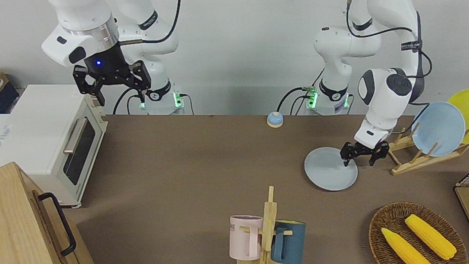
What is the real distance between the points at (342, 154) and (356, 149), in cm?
5.1
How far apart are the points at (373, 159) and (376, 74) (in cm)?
30.4
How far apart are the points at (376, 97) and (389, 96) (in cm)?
4.5
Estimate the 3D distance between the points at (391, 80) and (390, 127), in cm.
14.2
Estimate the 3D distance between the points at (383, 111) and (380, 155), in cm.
24.1
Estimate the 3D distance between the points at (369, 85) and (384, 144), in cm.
22.9
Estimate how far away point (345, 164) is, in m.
1.071
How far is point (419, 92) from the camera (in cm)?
89.6
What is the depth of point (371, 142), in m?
0.888
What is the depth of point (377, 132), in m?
0.897
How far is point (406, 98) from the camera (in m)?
0.811
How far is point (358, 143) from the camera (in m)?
0.991
